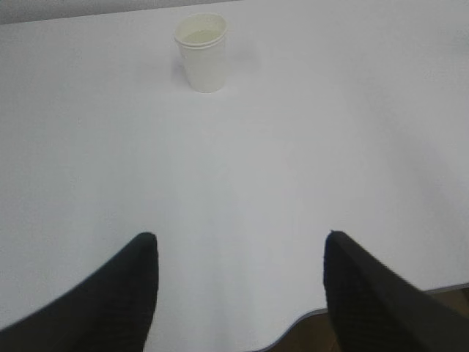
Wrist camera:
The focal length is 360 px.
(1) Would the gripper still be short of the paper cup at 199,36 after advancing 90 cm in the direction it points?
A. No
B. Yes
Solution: A.
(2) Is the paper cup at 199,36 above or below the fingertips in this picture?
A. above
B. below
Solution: A.
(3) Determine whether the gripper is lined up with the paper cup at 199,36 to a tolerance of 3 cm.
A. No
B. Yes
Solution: A.
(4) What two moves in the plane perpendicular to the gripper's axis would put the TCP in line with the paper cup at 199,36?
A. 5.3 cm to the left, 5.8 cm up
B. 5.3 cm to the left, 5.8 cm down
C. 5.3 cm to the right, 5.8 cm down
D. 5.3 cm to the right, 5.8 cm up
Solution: A.
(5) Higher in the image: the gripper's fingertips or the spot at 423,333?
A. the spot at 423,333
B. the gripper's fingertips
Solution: B.
